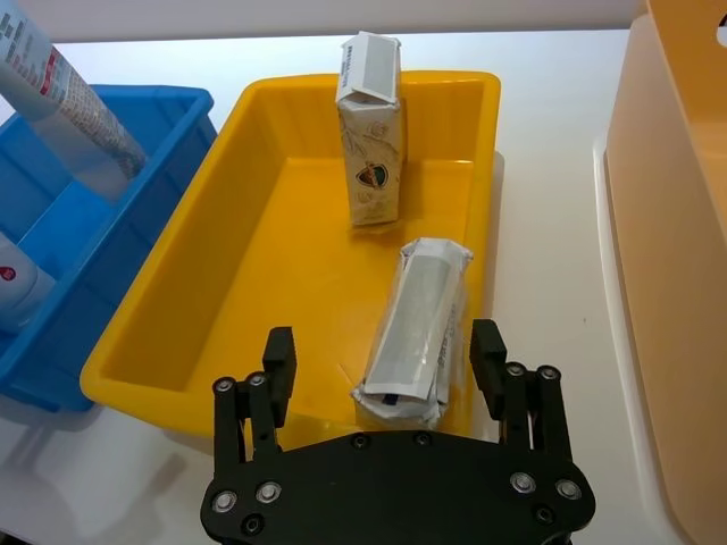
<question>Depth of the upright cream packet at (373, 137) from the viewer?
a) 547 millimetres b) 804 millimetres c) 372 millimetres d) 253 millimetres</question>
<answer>d</answer>
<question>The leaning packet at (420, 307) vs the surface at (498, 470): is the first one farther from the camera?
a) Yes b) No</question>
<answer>a</answer>
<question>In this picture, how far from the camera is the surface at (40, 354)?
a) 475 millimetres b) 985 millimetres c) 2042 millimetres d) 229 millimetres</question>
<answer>d</answer>
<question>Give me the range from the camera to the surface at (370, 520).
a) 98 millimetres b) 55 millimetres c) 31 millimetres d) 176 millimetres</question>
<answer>a</answer>
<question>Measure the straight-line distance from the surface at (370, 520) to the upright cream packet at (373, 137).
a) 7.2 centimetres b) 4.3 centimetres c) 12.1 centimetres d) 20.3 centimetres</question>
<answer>d</answer>
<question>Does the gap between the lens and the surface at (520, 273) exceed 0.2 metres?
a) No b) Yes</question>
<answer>b</answer>
